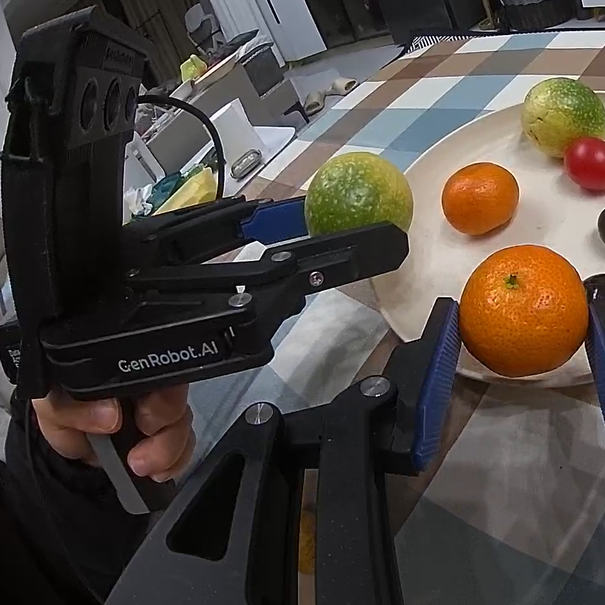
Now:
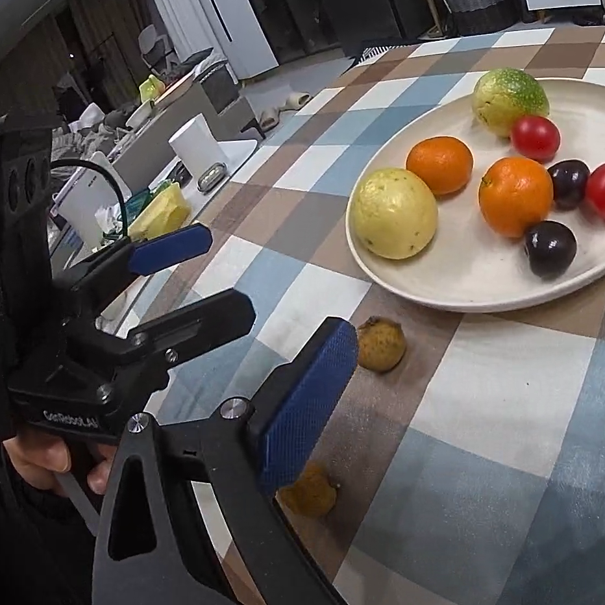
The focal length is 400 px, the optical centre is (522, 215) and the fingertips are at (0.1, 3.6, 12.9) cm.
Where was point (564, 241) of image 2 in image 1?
out of view
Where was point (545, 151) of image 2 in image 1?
[603, 181]
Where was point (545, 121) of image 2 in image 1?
[604, 144]
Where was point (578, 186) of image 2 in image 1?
out of view
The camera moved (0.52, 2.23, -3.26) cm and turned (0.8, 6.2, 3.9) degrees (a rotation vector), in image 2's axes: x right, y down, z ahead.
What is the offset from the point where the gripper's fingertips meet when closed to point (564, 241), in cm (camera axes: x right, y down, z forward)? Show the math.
Same point in image 1: out of view, so can't triangulate
Depth by eye ≈ 17.9 cm
Right of the camera = (x − centre x) × depth / focal length = (564 − 522) × 17.9 / 400 = 1.9 cm
Down from the camera = (y − centre y) × depth / focal length = (241 − 215) × 17.9 / 400 = 1.2 cm
Offset = (right, down, depth) − fingertips = (1.9, 1.2, 17.9) − (0.1, 3.6, 12.9) = (1.8, -2.4, 5.0) cm
Between the fingers? no
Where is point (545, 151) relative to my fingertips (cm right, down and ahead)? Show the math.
Same point in image 1: (603, 181)
Lens distortion: small
Corrected for the turn = (603, 181) rotated by (-0.8, -6.2, -3.9) degrees = (556, 183)
Disparity in y = 183 − 151 = 32 px
Pixels from centre = 183 − 215 = -32 px
Depth = (focal length × move down − pixels from centre × move ahead) / disparity = (400 × 2.23 − (-32) × (-3.26)) / 32 = (892 − 104.32) / 32 = 787.68 / 32 = 24.6 cm
Right of the camera = (x − centre x) × depth / focal length = (545 − 522) × 24.6 / 400 = 1.4 cm
Down from the camera = (y − centre y) × depth / focal length = (151 − 215) × 24.6 / 400 = -3.9 cm
Offset = (right, down, depth) − fingertips = (1.4, -3.9, 24.6) − (0.1, 3.6, 12.9) = (1.3, -7.5, 11.7) cm
Between the fingers? no
